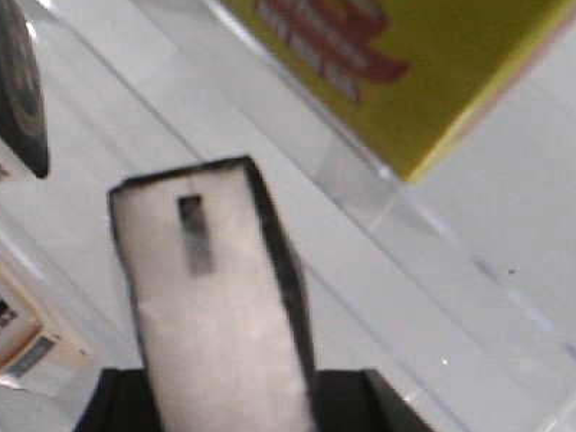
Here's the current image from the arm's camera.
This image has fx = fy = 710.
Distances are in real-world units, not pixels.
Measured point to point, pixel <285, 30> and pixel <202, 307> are 6 centimetres apart.
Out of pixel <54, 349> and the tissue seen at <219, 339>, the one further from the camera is pixel <54, 349>.
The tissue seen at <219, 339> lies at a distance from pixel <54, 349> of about 14 centimetres.
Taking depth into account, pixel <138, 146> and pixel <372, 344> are 12 centimetres apart.
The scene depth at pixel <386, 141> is 13 centimetres.
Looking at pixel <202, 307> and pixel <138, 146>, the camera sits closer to pixel <202, 307>.
